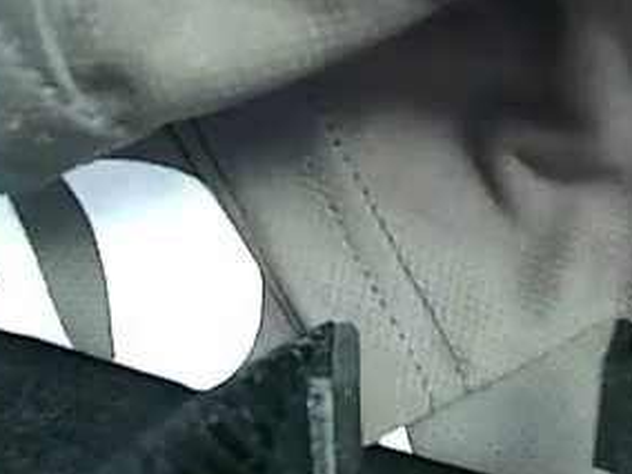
Input: i need the depth for the shirt at (441, 168)
Output: 14.9 cm.
Input: How far back from the lens is the surface at (272, 170)?
Output: 14.9 cm.
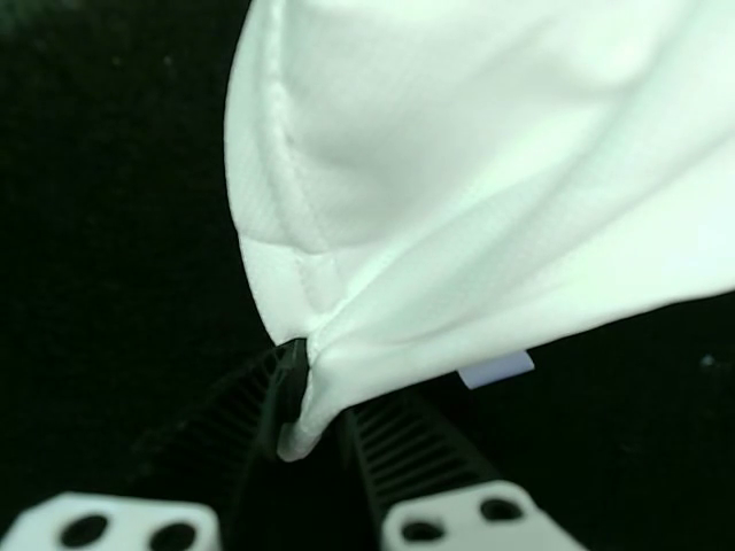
Input: i need the depth for the white shirt at (482, 172)
Output: 12.8 cm.
Input: How far back from the lens is the surface at (184, 474)?
Output: 8.4 cm.
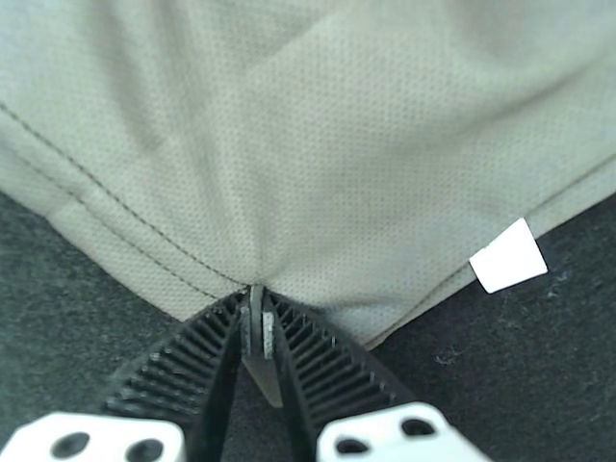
Input: i need the depth for the white tag at (509, 256)
Output: 14.6 cm.
Input: How far back from the lens is the surface at (256, 67)?
Output: 13.1 cm.
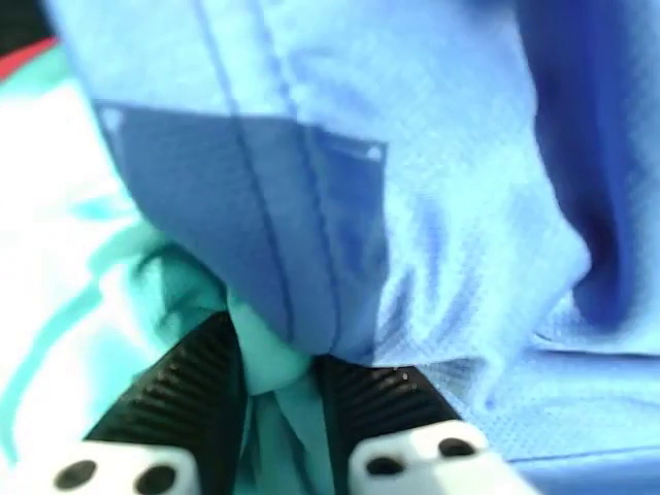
Input: i need the depth for the surface at (135, 416)
Output: 8.5 cm.
Input: How far back from the lens is the surface at (411, 410)?
Output: 8.8 cm.
